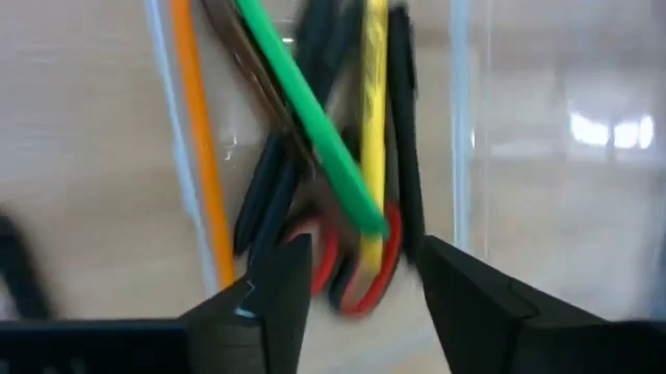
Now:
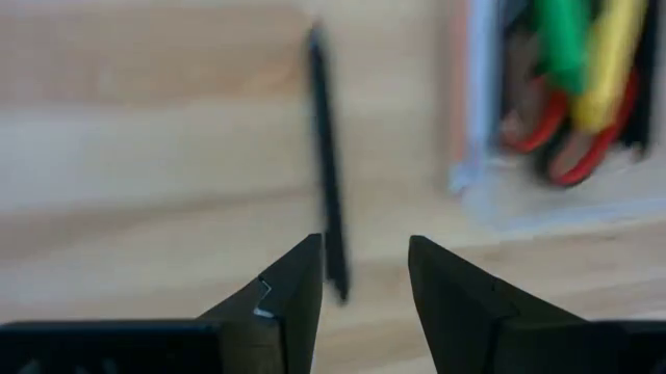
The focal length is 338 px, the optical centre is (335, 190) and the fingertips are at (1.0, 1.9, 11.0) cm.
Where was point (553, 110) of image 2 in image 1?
[330, 246]
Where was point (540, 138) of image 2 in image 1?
[323, 276]
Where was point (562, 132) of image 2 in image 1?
[346, 265]
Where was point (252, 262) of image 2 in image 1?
out of view
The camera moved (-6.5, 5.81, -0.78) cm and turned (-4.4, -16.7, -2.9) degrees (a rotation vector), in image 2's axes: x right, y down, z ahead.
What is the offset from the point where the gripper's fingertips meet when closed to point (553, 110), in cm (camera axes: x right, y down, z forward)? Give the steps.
In image 1: (330, 246)
Lens distortion: small
Without the rotation = (330, 246) rotated by (4.4, 16.7, 2.9) degrees = (428, 223)
Parallax in x = 428 − 553 = -125 px
Pixels from centre = 428 − 335 = 93 px
Depth = (focal length × move right − pixels from centre × move ahead) / parallax = (338 × (-6.5) − 93 × (-0.78)) / (-125) = (-2197 − (-72.54)) / (-125) = -2124.46 / (-125) = 17.0 cm
Right of the camera ≈ 11.1 cm
Down from the camera ≈ -4.1 cm
From the fingertips = (right, down, depth) − fingertips = (11.1, -4.1, 17.0) − (1.0, 1.9, 11.0) = (10.1, -6.0, 6.0) cm
Between the fingers? no
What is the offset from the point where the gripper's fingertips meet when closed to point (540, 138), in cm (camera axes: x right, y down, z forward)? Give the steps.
In image 1: (323, 276)
Lens distortion: small
Without the rotation = (323, 276) rotated by (4.4, 16.7, 2.9) degrees = (419, 253)
Parallax in x = 419 − 540 = -121 px
Pixels from centre = 419 − 335 = 84 px
Depth = (focal length × move right − pixels from centre × move ahead) / parallax = (338 × (-6.5) − 84 × (-0.78)) / (-121) = (-2197 − (-65.52)) / (-121) = -2131.48 / (-121) = 17.6 cm
Right of the camera = (x − centre x) × depth / focal length = (540 − 335) × 17.6 / 338 = 10.7 cm
Down from the camera = (y − centre y) × depth / focal length = (138 − 190) × 17.6 / 338 = -2.7 cm
From the fingertips = (right, down, depth) − fingertips = (10.7, -2.7, 17.6) − (1.0, 1.9, 11.0) = (9.7, -4.6, 6.6) cm
Between the fingers? no
